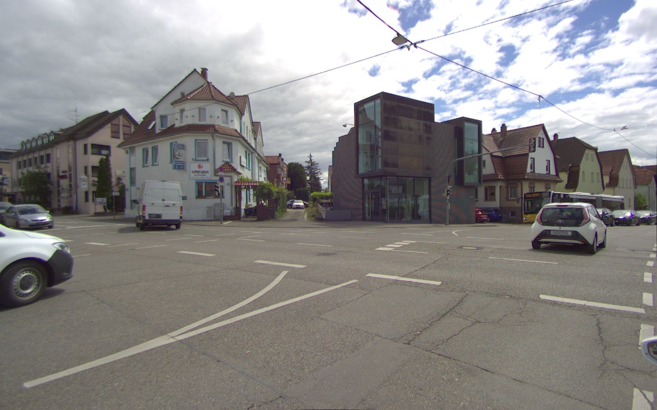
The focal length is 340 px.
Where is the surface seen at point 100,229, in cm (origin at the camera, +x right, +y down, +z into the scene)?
(-1121, 102, 1639)

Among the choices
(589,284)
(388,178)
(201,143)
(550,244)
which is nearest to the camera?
(589,284)

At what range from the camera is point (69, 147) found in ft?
150

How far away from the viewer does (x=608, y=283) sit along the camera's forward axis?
5766 mm

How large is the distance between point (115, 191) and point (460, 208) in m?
39.6

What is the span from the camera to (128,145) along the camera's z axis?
3441cm

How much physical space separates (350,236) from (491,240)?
5.01m

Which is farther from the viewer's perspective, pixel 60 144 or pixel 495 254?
pixel 60 144

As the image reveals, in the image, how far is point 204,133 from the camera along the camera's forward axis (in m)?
29.2

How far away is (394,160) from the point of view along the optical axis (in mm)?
26615

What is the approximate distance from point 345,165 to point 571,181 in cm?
3406

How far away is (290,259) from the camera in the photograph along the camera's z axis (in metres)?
7.97

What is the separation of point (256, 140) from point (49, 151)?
3234cm

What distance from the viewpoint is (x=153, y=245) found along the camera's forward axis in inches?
417

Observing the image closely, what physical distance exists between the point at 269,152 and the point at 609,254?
67347 millimetres

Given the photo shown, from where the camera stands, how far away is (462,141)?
31.5 metres

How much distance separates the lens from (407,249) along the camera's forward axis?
9275 mm

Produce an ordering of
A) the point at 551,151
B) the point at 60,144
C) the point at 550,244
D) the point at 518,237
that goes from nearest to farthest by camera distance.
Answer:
the point at 550,244
the point at 518,237
the point at 551,151
the point at 60,144

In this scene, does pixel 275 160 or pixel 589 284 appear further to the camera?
pixel 275 160

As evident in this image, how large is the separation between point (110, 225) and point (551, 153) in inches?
1816

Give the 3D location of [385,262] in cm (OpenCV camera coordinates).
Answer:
(121, 119, 749)

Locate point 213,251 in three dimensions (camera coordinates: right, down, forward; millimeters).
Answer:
(-3227, 1174, 9274)

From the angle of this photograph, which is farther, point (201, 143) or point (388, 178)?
point (388, 178)
